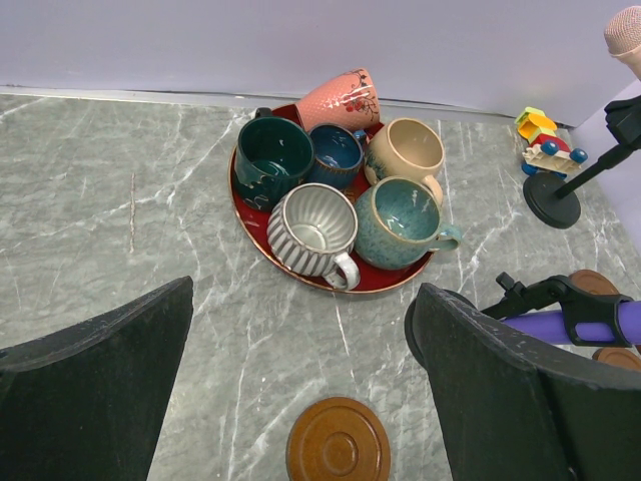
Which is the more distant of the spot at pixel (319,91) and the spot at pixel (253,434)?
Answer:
the spot at pixel (319,91)
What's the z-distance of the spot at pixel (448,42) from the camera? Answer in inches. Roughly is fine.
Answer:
24 inches
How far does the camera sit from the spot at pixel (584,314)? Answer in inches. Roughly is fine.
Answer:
13 inches
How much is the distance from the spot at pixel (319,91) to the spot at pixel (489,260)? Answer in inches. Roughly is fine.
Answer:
14 inches
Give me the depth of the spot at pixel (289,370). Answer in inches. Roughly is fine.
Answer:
17 inches
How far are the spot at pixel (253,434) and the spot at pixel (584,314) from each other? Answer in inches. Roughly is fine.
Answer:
13 inches
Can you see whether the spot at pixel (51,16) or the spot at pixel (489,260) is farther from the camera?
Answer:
the spot at pixel (489,260)
